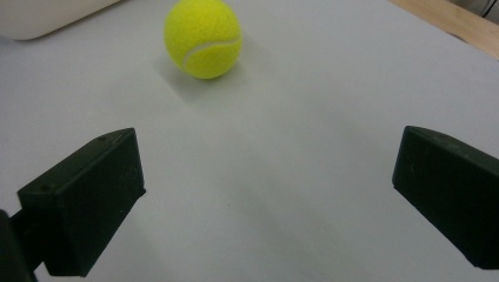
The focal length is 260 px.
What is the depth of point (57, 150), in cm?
19.9
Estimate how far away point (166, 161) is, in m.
0.20
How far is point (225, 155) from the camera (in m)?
0.20
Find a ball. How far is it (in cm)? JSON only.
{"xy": [203, 35], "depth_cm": 19.2}
